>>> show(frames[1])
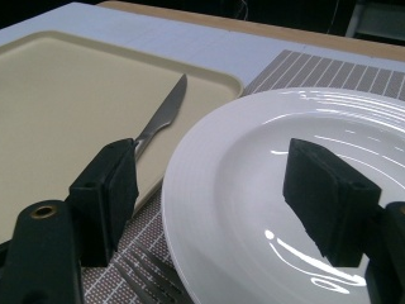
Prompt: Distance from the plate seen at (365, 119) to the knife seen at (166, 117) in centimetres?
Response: 16.5

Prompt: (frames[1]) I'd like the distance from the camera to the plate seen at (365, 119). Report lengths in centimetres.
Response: 21.5

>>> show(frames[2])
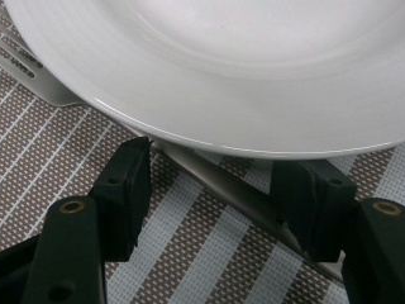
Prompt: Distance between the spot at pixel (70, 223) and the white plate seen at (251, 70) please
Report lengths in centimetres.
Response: 8.3

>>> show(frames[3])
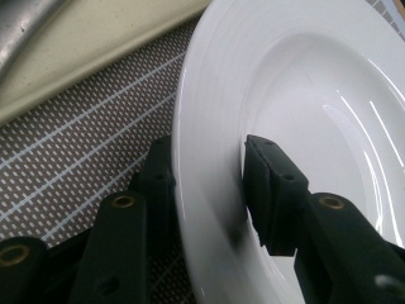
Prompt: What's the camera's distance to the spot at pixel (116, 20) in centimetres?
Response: 10.7

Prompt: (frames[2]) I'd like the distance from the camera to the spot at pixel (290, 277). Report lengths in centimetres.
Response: 10.3

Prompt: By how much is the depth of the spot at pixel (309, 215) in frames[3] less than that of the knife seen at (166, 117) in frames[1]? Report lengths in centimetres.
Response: 19.4

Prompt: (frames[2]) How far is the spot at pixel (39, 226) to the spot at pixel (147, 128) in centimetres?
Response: 6.7

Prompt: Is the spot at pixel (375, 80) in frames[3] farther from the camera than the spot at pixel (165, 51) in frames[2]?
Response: yes

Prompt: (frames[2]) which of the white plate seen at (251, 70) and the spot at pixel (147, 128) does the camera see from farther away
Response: white plate seen at (251, 70)

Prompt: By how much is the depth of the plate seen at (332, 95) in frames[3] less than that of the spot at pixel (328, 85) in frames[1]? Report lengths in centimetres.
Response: 13.3

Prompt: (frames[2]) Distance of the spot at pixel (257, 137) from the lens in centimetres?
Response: 8.2

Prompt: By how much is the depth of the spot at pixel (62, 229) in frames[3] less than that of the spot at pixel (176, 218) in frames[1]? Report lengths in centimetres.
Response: 6.5

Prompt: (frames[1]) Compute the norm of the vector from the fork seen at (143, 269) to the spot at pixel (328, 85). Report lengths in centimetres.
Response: 26.0

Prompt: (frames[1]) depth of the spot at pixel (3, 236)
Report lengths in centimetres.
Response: 18.0

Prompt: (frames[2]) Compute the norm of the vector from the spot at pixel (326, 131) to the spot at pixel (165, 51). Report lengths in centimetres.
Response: 6.3

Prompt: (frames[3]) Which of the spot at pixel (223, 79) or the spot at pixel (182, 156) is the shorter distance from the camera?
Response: spot at pixel (182, 156)

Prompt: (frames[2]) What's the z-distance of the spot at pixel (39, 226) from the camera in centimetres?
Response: 10.7

